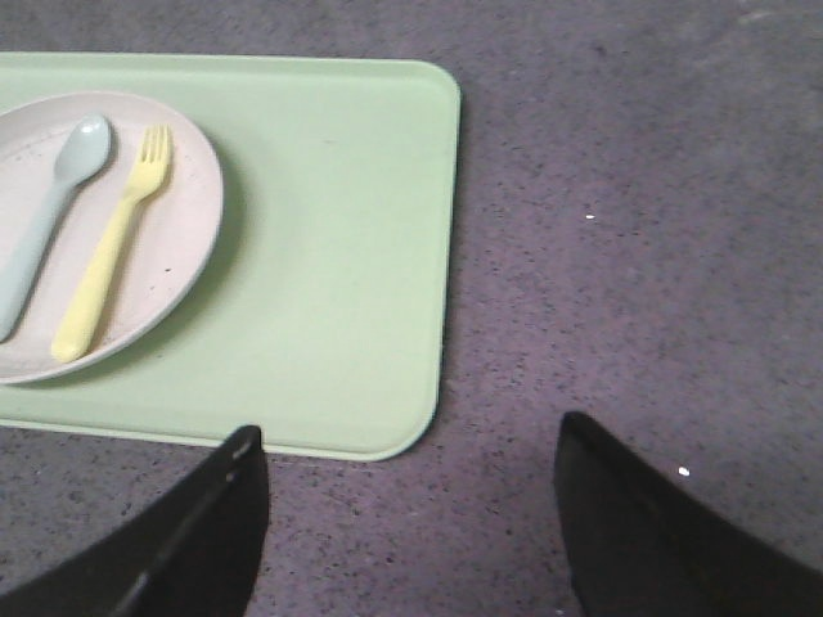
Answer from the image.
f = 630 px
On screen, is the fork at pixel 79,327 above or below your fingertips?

above

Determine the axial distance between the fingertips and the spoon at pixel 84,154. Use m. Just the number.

0.302

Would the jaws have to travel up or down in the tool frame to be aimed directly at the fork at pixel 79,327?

down

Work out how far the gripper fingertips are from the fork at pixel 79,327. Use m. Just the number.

0.280

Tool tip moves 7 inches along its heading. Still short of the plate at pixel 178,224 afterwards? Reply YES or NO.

YES

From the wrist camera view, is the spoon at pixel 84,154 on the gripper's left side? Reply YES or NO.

YES

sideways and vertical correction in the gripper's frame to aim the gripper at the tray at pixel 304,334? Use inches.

left 2.4, down 2.7

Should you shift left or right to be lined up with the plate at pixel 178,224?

left

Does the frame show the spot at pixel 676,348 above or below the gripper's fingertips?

above

